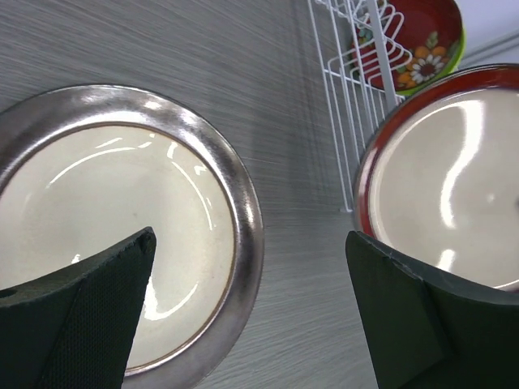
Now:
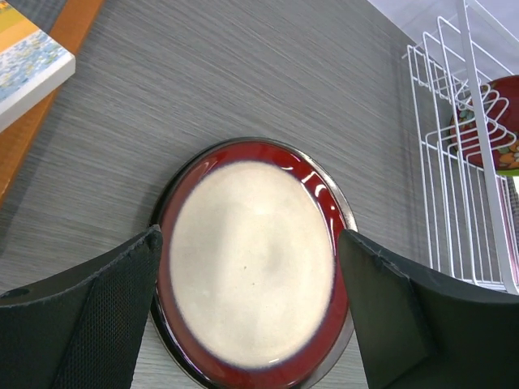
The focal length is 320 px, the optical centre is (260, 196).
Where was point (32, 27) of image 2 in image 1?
out of view
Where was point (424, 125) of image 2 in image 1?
[325, 48]
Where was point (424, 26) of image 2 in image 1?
out of view
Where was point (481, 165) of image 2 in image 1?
[382, 87]
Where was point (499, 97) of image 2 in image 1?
[395, 12]
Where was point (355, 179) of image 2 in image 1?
[259, 123]
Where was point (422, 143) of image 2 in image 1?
[325, 72]
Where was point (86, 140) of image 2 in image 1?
out of view
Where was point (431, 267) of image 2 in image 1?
[345, 198]
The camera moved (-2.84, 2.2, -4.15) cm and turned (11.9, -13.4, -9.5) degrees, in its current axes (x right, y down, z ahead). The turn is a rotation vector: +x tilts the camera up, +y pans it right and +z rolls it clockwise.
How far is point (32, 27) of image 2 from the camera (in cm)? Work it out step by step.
In image 1: out of view, so can't triangulate
Estimated depth ≈ 19.8 cm
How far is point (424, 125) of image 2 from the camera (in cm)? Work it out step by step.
In image 1: (325, 48)
Lens distortion: small
Without the rotation = (325, 48) rotated by (-11.9, 13.4, 9.5) degrees = (420, 133)
Parallax in y = 133 − 125 = 8 px, too small to triangulate
Estimated depth ≈ 51.9 cm
